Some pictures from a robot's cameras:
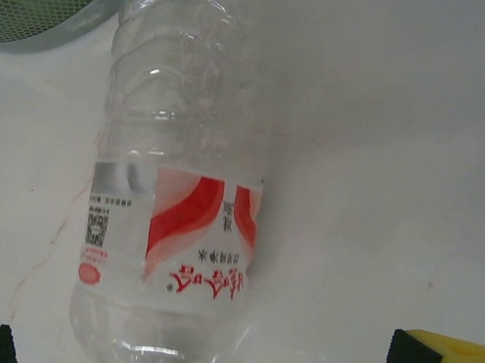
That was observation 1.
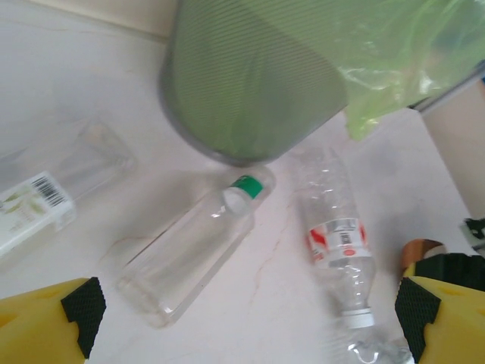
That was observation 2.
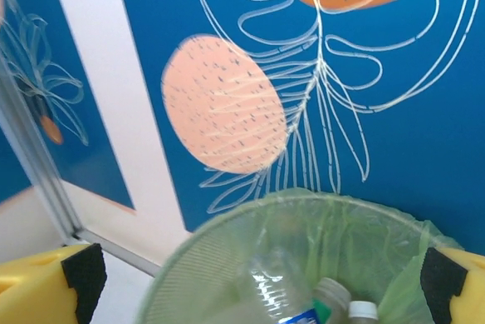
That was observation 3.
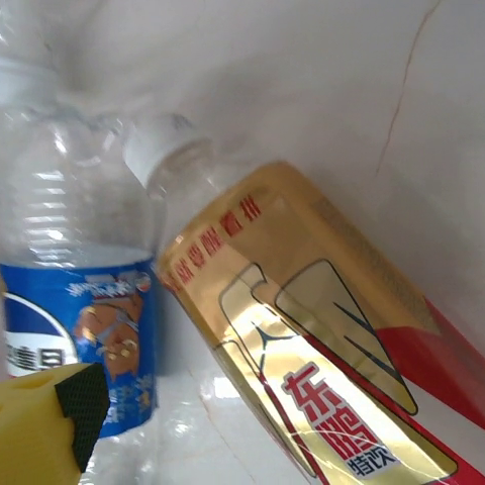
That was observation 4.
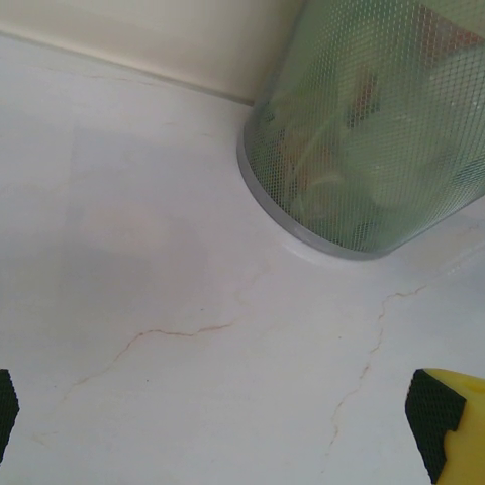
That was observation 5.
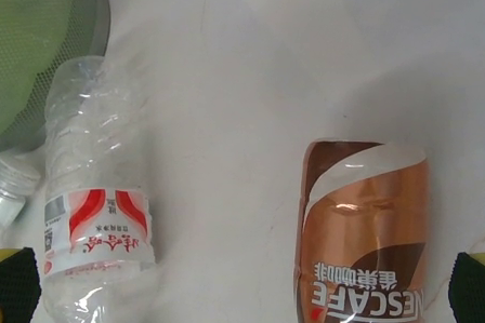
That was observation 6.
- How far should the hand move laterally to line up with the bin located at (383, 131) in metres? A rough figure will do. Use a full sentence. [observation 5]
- The left-right offset of the bin located at (383, 131) with respect to the end effector is 0.12 m right.
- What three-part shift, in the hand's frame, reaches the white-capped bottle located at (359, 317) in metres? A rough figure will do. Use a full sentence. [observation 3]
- The three-part move needed to put the fingertips on the white-capped bottle located at (359, 317) is 0.11 m right, 0.25 m down and 0.16 m forward.
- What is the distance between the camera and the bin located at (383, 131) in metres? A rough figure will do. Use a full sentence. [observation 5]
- Looking through the camera, the bin located at (383, 131) is about 0.27 m away.
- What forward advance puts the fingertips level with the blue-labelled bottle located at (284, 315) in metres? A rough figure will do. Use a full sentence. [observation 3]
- Ignoring sideways offset, the blue-labelled bottle located at (284, 315) is ahead of the fingertips along the tool axis by 0.12 m.
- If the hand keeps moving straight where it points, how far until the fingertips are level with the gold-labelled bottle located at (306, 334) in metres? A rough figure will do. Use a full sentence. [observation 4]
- Moving straight along its axis, the tool tip reaches the level of the gold-labelled bottle located at (306, 334) after 0.02 m.
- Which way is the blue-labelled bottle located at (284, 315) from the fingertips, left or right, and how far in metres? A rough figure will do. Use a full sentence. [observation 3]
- Lining my fingers up with the blue-labelled bottle located at (284, 315) takes a sideways move of 0.02 m right.
